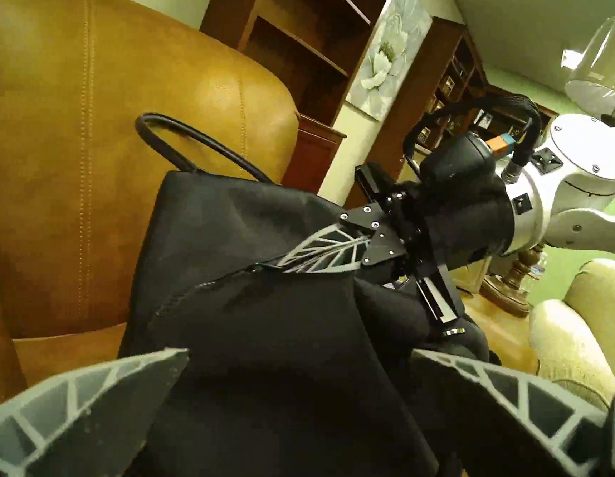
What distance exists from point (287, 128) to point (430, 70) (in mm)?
2908

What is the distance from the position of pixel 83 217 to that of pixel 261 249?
1.008 feet

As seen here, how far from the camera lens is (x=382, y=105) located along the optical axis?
3181 millimetres

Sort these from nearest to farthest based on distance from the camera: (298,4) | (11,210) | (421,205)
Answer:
(421,205), (11,210), (298,4)

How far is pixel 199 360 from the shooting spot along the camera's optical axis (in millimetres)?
197

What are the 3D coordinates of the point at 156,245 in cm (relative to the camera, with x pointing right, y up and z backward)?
(-9.9, -0.4, -22.3)

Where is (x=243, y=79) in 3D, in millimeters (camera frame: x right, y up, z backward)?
(-121, 305, -660)

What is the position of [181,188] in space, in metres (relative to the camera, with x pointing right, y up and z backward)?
(-0.090, 0.036, -0.247)

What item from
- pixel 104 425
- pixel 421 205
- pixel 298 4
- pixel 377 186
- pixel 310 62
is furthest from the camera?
pixel 310 62

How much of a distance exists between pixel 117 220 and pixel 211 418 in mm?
361

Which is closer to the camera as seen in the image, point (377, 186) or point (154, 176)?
point (377, 186)

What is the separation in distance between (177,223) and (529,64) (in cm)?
467.3

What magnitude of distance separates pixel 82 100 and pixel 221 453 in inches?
17.50

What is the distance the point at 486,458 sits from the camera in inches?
2.81

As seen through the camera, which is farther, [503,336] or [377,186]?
[503,336]

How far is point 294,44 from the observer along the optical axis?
1.790 meters

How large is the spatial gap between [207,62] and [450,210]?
52.3 centimetres

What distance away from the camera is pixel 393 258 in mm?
248

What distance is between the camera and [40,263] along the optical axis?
394mm

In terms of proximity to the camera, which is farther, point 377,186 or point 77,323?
point 77,323

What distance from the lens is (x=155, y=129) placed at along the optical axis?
49.3 cm

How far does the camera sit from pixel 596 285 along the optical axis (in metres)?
1.143

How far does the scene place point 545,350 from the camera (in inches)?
30.84
